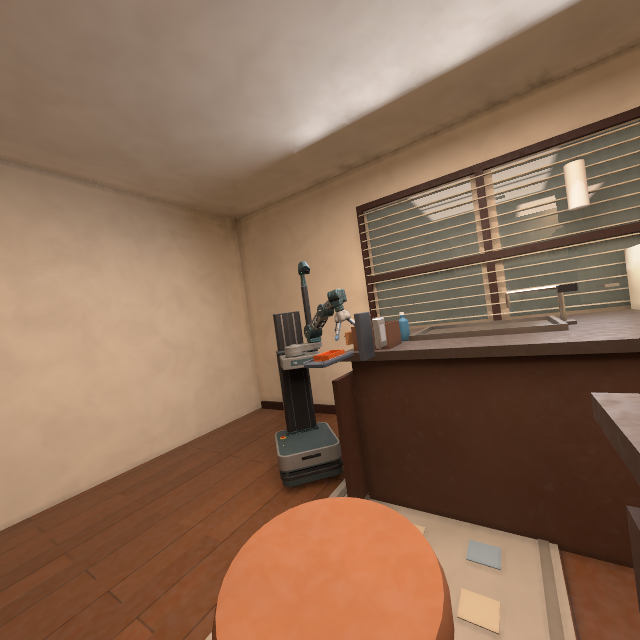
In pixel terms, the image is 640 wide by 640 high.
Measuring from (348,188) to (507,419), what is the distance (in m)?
2.654

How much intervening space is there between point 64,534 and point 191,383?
158.2 cm

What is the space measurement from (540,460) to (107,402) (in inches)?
124.94

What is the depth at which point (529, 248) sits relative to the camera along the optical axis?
2311 mm

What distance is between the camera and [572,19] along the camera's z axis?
169.7cm

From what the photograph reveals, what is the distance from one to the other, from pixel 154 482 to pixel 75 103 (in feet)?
9.008

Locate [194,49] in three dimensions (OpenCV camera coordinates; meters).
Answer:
(-0.674, -1.453, 1.567)

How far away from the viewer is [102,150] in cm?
227.6

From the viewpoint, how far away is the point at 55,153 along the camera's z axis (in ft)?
7.338

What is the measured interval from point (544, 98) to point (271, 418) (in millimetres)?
3955

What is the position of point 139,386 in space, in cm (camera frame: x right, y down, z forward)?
(-176.2, 64.9, 284.8)

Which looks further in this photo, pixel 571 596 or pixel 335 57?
pixel 335 57

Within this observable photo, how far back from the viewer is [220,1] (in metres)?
1.355

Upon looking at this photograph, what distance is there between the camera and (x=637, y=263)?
1825mm

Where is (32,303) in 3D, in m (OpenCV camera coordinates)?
(-2.239, -0.128, 2.272)

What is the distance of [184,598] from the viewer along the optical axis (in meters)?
1.305

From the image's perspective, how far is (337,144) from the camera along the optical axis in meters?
2.626

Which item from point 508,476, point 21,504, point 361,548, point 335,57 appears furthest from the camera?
point 21,504

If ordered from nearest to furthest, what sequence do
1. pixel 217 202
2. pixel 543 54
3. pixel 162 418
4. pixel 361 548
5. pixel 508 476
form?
pixel 361 548
pixel 508 476
pixel 543 54
pixel 162 418
pixel 217 202

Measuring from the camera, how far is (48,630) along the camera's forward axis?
124.2cm

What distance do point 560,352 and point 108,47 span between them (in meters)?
2.589

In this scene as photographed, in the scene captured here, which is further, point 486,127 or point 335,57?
point 486,127

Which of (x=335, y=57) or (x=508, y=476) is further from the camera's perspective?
(x=335, y=57)
